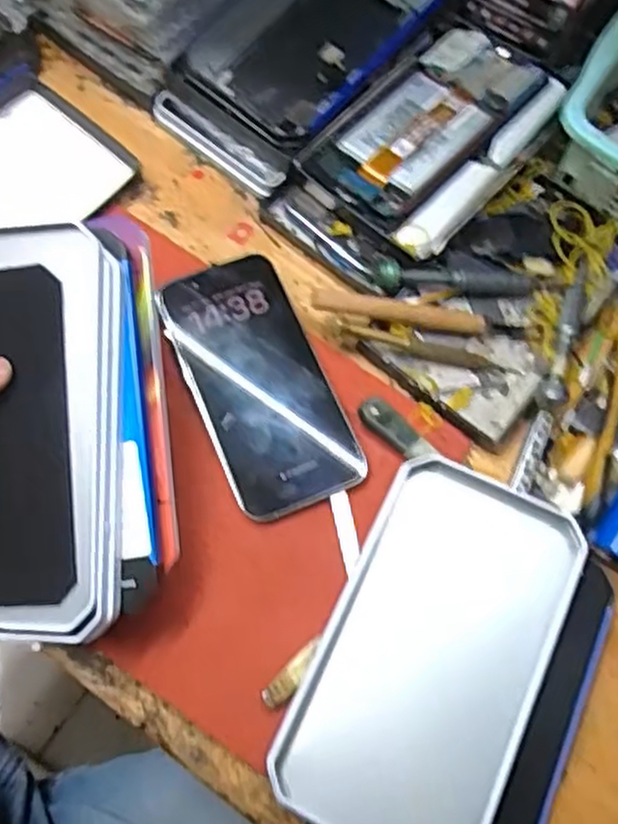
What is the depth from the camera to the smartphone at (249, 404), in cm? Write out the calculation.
Edge pixels: (209, 266), (312, 505)
Real span across the line of sight ~ 14.5 cm
Apparent span = sqrt((312 - 209)**2 + (505 - 266)**2) = 260 px
Focal length ~ 750 px
Distance from the camera = focal length * real span / apparent span = 750 * 14.5 / 260 = 41.8 cm
